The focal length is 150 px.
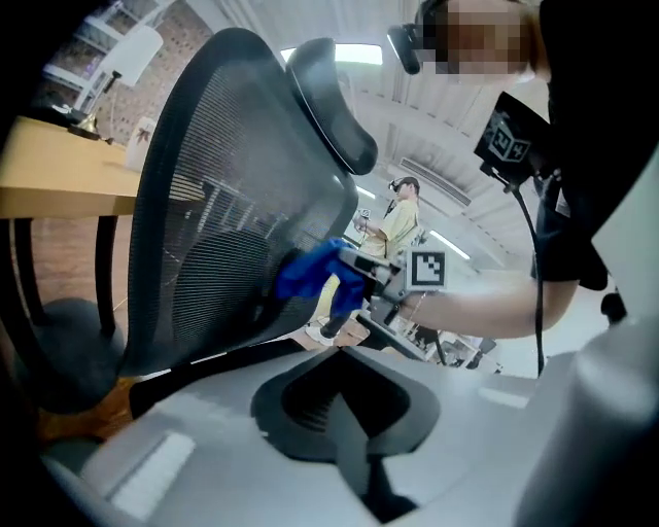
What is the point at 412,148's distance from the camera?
2108 mm

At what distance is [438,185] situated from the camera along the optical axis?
2140 millimetres

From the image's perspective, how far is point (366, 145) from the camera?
14.32 inches

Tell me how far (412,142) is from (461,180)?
106.6 cm

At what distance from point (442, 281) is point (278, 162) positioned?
12.81 inches

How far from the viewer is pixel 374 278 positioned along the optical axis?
0.845ft

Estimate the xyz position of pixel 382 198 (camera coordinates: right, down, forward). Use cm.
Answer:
(141.8, -208.5, 435.0)

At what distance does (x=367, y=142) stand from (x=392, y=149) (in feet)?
9.532

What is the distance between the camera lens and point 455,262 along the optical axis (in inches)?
157.03

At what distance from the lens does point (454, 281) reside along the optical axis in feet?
13.045

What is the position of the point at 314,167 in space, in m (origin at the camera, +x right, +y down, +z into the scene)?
(-0.043, -0.207, 0.287)

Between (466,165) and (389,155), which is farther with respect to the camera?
(389,155)

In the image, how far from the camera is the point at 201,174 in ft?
0.463

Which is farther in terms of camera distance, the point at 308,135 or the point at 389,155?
the point at 389,155

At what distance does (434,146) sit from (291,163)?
110.00 inches

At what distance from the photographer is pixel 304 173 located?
27.3 centimetres

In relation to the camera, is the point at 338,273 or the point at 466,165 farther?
the point at 466,165

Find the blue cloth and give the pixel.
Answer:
(314, 269)
